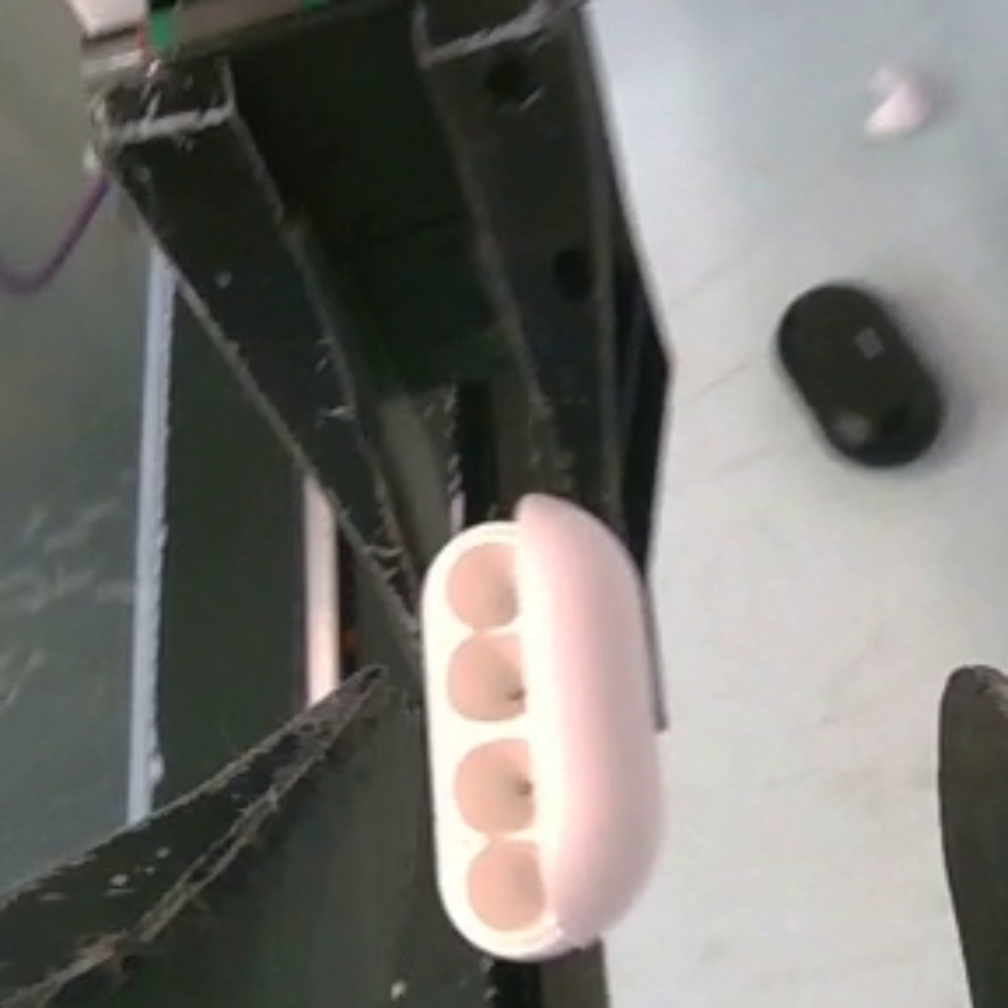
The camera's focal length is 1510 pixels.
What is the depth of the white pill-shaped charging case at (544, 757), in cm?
22.2
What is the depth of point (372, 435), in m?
0.24
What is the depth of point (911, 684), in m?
0.43
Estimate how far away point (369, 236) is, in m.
0.25
